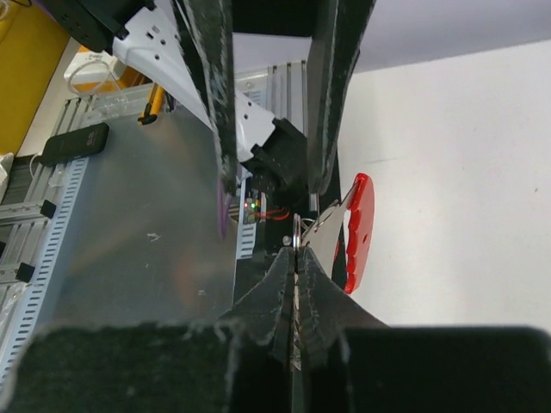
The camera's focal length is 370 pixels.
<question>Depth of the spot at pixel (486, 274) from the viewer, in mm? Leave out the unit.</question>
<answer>458</answer>
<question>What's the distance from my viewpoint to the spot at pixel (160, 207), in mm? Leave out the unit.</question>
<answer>663</answer>
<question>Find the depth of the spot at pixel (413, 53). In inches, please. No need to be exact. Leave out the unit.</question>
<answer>28</answer>
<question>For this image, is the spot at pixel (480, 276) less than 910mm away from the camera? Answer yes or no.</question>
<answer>Yes</answer>
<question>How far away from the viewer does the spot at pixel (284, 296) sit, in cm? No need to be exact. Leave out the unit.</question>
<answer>9</answer>
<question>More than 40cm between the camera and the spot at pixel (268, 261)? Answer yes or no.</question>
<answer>Yes</answer>
